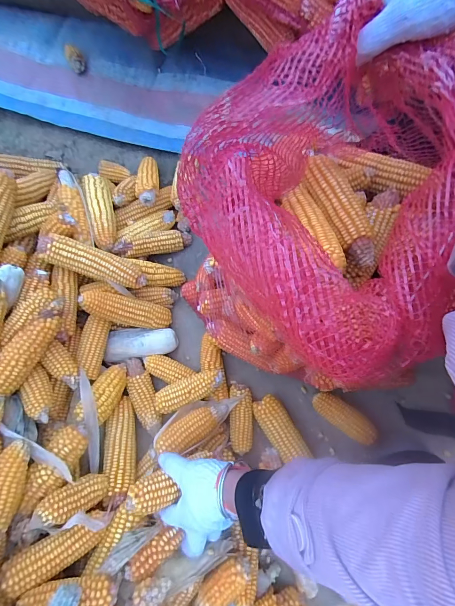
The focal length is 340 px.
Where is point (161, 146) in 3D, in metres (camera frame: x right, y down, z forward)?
(-0.139, -0.331, 0.717)

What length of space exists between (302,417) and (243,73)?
2.525ft

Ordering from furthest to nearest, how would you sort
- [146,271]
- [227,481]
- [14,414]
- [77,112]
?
[77,112], [146,271], [14,414], [227,481]

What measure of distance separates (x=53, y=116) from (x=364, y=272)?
2.214 ft

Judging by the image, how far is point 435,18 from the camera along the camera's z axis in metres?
0.29

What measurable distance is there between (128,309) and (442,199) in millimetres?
458

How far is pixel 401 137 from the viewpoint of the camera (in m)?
0.42

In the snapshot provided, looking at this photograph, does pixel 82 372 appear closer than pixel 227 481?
No

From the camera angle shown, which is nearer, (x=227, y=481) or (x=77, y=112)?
(x=227, y=481)

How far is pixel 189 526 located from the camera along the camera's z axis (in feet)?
1.30

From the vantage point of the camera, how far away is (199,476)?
0.39 m

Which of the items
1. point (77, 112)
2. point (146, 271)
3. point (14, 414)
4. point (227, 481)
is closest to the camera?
point (227, 481)

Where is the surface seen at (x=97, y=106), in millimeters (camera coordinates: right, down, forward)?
(-267, -403, 697)

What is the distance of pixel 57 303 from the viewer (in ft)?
1.60

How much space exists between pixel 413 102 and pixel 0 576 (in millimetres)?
676

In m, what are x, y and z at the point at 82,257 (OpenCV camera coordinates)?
(-0.227, -0.071, 0.534)

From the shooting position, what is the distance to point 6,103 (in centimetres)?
67.1

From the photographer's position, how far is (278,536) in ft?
0.94

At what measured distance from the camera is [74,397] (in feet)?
1.81

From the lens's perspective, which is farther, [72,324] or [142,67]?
[142,67]

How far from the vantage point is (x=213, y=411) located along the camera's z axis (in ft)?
1.77

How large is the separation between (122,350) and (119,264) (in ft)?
0.49

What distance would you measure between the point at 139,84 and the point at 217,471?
0.78m
